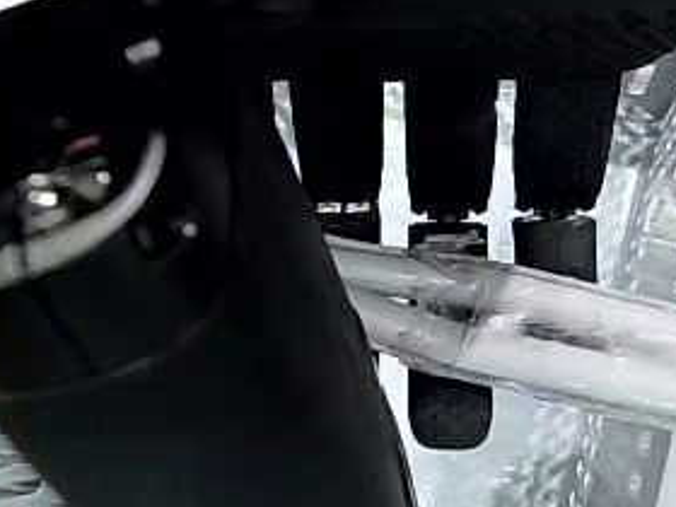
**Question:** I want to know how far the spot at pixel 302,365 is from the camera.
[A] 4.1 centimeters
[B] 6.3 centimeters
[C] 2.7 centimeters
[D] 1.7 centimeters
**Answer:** B

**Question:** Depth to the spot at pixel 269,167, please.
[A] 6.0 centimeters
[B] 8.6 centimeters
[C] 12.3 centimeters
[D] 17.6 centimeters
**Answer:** A

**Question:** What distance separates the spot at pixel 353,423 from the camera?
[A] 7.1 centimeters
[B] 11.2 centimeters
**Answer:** A

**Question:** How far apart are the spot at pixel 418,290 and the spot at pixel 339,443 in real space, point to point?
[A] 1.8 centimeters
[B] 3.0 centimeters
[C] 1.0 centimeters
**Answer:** B

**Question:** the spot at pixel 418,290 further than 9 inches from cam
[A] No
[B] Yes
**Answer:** A

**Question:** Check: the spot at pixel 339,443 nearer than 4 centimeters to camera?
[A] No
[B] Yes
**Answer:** A

